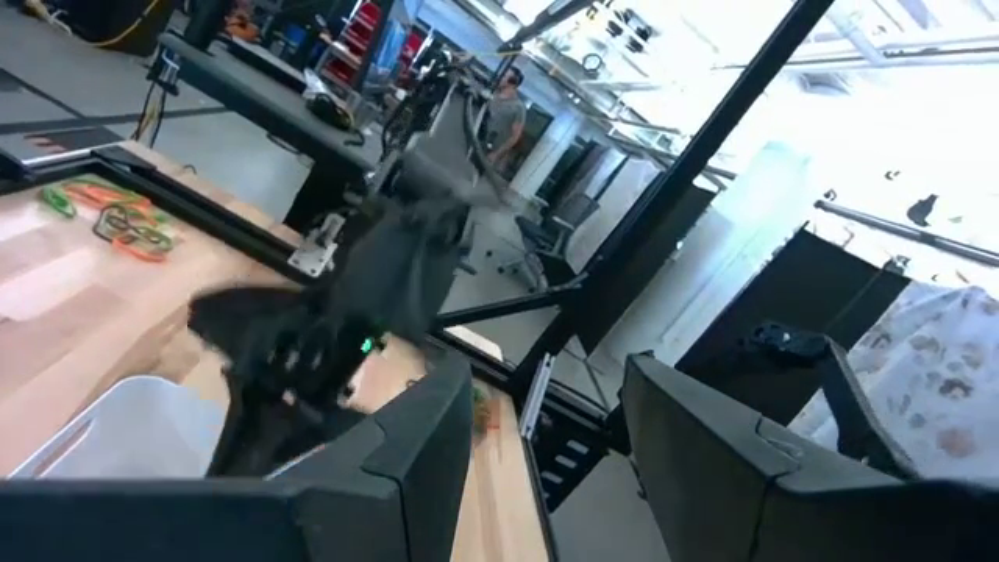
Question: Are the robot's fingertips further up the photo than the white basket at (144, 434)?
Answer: Yes.

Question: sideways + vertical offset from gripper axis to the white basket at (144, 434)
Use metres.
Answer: You'd move 0.286 metres left and 0.182 metres down.

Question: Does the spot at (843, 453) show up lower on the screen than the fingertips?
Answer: Yes.

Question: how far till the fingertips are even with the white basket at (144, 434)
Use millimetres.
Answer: Estimated 224 millimetres.

